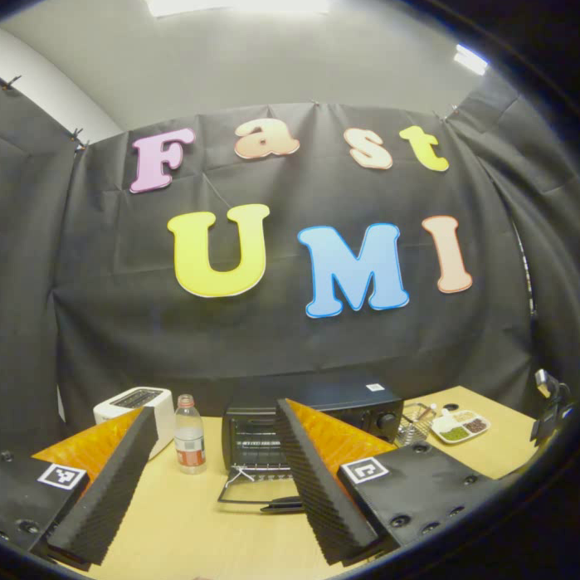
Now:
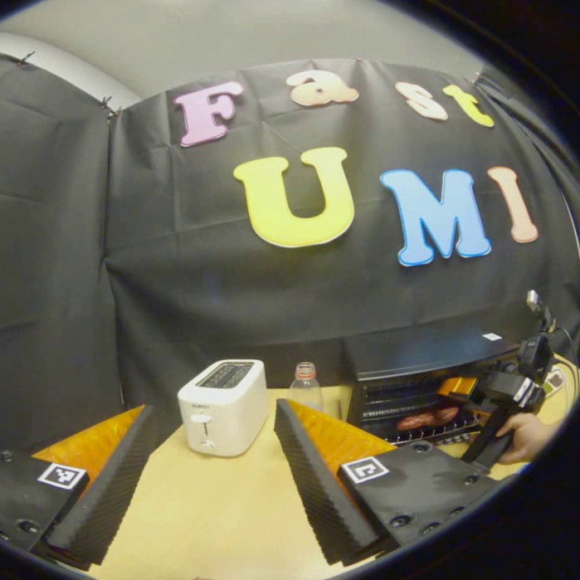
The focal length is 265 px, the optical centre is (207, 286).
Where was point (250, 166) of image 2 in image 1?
[182, 219]
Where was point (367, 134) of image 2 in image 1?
[298, 189]
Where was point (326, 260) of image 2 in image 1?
[238, 308]
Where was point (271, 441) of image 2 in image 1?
[173, 457]
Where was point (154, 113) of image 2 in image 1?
[114, 154]
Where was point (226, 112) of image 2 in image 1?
[174, 161]
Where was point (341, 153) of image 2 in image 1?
[264, 211]
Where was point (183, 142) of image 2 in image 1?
[132, 188]
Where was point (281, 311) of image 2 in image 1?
[195, 349]
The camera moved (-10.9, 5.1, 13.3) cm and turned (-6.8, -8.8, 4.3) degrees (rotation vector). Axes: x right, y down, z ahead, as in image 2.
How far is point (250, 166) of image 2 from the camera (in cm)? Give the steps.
Match in image 1: (182, 219)
Lens distortion: too large to triangulate
Estimated depth ≈ 76.8 cm
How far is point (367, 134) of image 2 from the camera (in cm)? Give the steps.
Match in image 1: (298, 189)
Lens distortion: too large to triangulate
Estimated depth ≈ 61.0 cm
